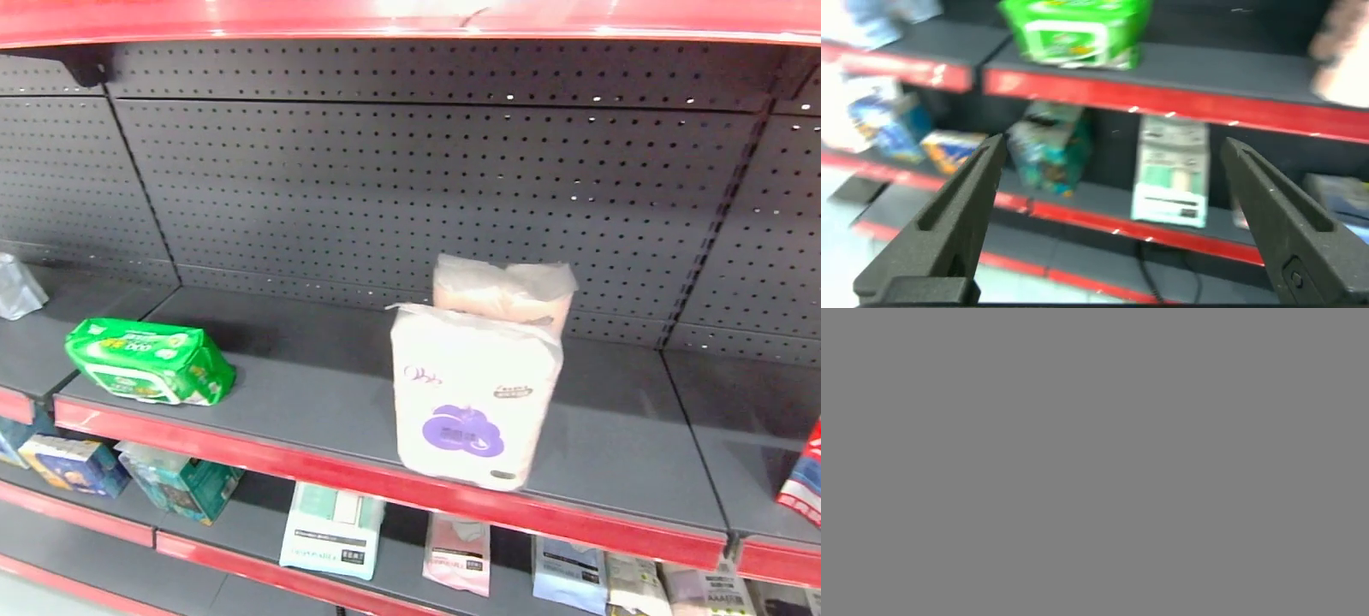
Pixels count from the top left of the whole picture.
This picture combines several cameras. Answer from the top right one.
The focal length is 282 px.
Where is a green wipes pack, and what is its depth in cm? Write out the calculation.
Location: (1078, 29)
Opposite edges: (1014, 35), (1140, 35)
Size in the image = 1140 − 1014 = 126 px
True size ≈ 19.0 cm
Distance = focal length × true size ÷ size in the image = 282 × 19.0 ÷ 126 = 42.5 cm
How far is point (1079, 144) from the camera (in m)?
0.71
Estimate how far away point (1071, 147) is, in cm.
65.4
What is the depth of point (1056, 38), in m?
0.41
